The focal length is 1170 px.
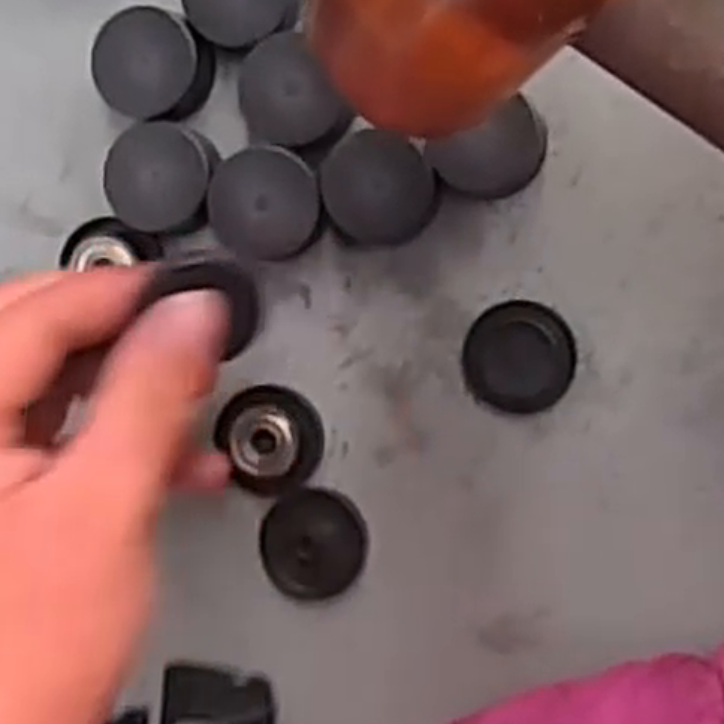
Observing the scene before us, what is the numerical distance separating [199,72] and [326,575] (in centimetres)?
15.6

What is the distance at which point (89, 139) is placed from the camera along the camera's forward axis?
1.222 ft

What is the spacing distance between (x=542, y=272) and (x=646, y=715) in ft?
0.415

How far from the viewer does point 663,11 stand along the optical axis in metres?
0.222

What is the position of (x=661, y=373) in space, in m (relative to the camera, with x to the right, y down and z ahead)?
(0.087, 0.003, 0.332)

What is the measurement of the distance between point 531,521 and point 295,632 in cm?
8.4

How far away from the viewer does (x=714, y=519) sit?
33.2 centimetres

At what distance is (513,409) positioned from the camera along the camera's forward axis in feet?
1.126

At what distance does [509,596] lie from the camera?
1.154ft

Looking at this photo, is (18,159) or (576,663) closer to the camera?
(576,663)

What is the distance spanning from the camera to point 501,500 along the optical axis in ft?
1.146

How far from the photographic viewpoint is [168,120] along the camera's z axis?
35.6 centimetres

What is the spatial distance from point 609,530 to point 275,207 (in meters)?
0.136

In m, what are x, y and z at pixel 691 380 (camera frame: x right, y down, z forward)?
(0.095, 0.006, 0.330)

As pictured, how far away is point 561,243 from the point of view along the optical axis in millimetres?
337

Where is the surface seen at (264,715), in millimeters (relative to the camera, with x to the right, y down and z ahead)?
(-26, 95, 328)

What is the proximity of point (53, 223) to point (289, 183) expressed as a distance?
0.083m

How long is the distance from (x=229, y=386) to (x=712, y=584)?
0.157m

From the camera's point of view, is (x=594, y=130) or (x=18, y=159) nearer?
(x=594, y=130)

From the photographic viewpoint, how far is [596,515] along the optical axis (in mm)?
339

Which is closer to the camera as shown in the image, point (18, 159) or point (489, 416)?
point (489, 416)
